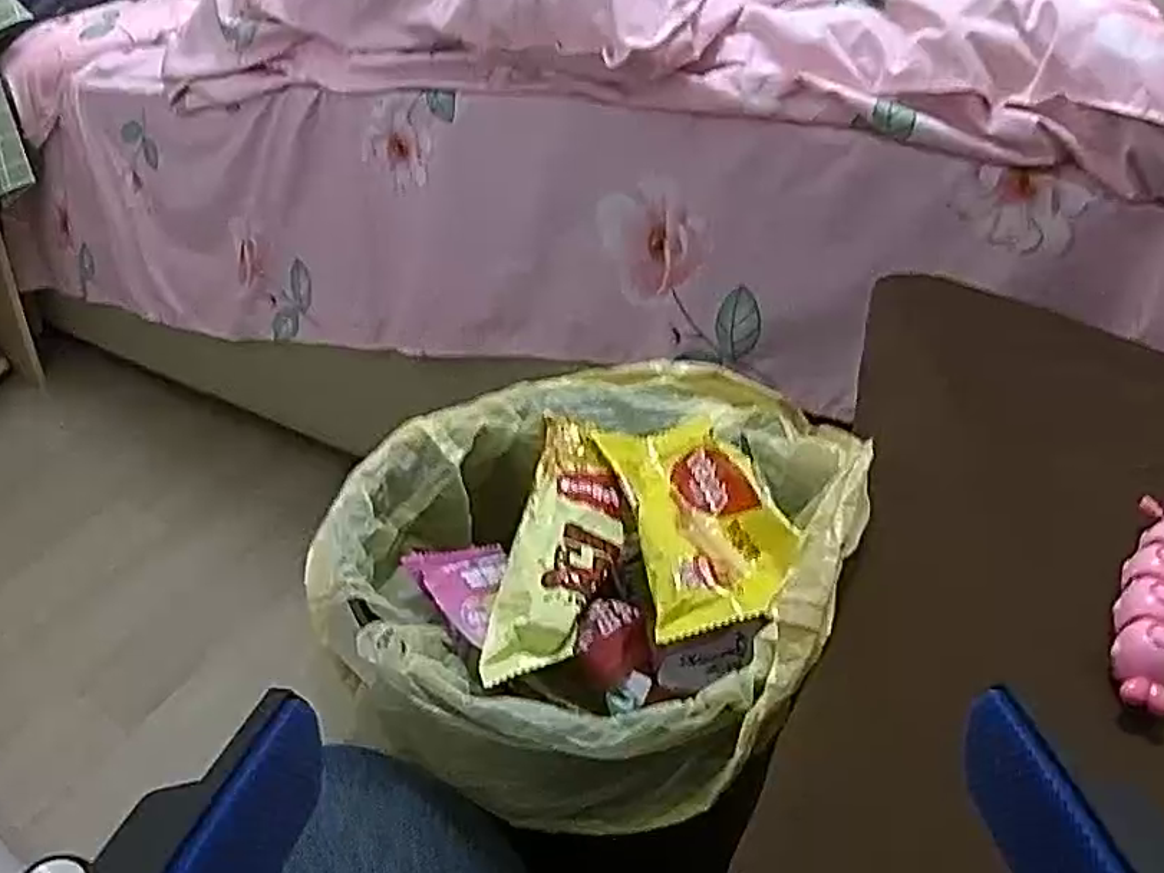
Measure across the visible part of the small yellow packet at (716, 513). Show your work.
Actual size ≈ 5.6 cm
Opposite edges: (640, 536), (769, 498)
Size in pixels = sqrt((769 - 640)^2 + (536 - 498)^2) = 134 px
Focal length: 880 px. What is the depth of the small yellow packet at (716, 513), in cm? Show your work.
Distance = focal length * actual size / size in pixels = 880 * 5.6 / 134 = 36.8 cm
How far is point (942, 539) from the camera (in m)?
0.345
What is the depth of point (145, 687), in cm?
89.8
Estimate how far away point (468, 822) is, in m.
0.303
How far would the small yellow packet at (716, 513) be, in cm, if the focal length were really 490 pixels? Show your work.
Distance = focal length * actual size / size in pixels = 490 * 5.6 / 134 = 20.5 cm
